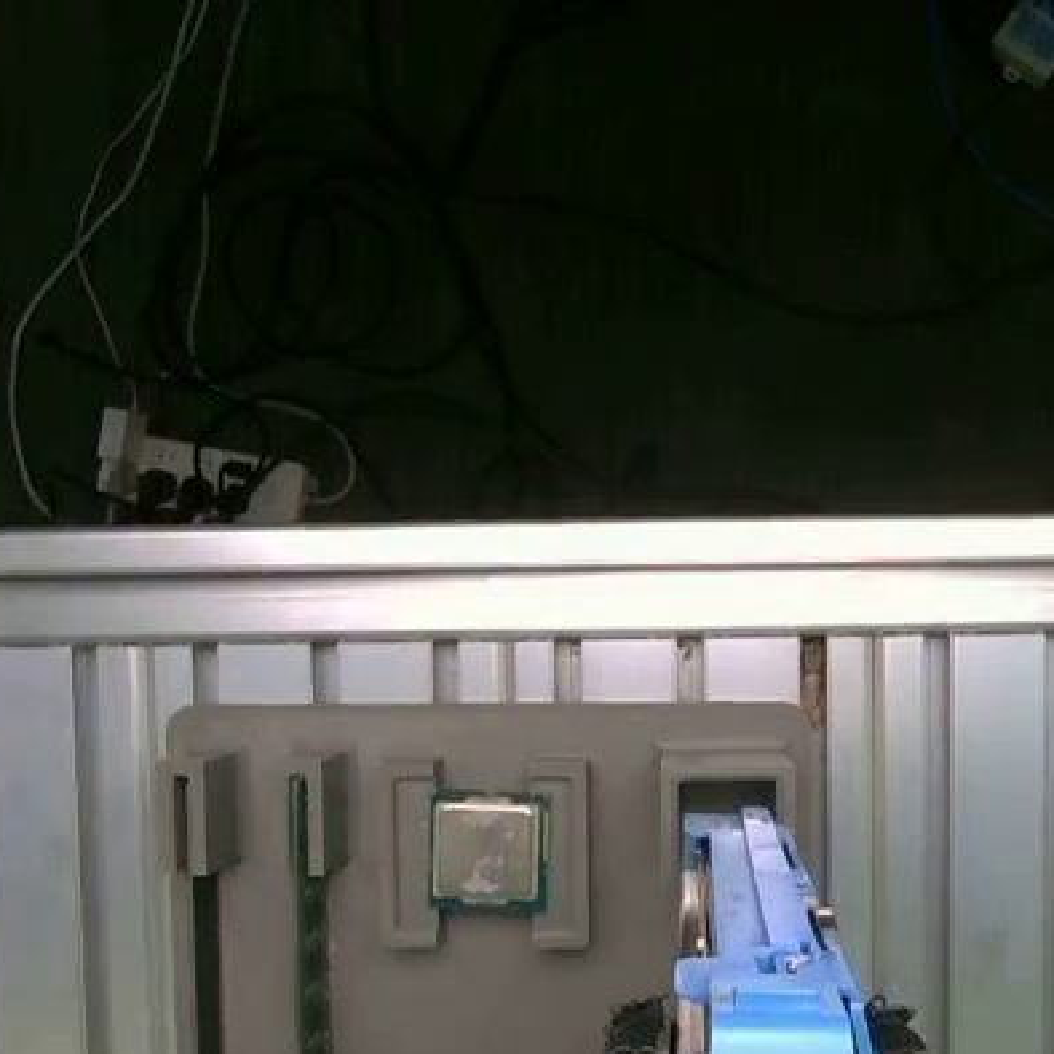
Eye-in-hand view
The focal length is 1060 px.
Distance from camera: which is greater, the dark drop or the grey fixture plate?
That would be the dark drop.
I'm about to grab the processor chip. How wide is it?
Somewhere near 4 centimeters.
